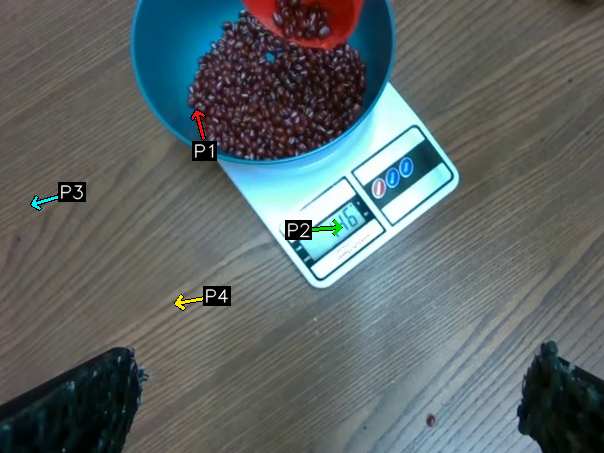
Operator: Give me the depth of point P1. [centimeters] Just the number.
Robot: 31.2
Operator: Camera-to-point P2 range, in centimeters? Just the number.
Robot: 32.9
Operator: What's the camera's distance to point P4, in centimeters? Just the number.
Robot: 34.7
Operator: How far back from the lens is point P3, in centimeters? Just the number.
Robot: 36.8
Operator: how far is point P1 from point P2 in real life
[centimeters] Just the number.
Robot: 14.0
